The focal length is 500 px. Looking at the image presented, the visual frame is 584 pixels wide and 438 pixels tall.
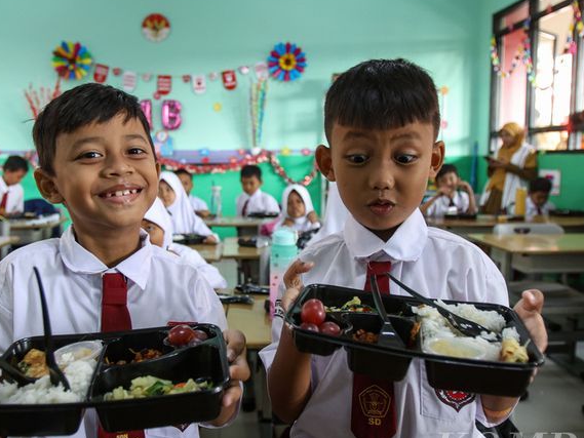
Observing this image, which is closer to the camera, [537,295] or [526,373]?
[526,373]

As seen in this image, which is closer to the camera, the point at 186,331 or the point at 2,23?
the point at 186,331

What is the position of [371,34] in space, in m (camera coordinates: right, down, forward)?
(1.05, -2.49, 6.77)

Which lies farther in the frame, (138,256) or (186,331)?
(138,256)

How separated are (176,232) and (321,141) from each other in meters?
2.65

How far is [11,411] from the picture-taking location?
625mm

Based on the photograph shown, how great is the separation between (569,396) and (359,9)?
539cm

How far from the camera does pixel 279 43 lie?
665 centimetres

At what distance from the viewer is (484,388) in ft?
2.27

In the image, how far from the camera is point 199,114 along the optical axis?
21.8 ft

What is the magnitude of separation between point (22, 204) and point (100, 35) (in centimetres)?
242

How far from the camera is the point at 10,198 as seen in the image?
19.6 ft

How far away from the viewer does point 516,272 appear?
5.03 m

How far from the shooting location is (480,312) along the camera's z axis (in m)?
0.87

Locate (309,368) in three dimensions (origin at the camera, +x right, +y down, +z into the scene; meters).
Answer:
(0.03, 0.29, 0.98)

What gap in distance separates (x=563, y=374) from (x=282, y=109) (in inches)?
183

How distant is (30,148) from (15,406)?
263 inches

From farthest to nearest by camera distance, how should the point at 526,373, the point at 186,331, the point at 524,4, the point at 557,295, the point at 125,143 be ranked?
the point at 524,4 > the point at 557,295 > the point at 125,143 > the point at 186,331 > the point at 526,373

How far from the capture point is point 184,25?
6.55m

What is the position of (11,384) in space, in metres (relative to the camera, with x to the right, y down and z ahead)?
(-0.42, 0.25, 0.72)

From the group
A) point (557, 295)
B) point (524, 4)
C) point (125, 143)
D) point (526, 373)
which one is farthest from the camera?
point (524, 4)

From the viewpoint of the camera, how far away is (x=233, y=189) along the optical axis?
6785 mm

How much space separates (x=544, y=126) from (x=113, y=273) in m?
5.86
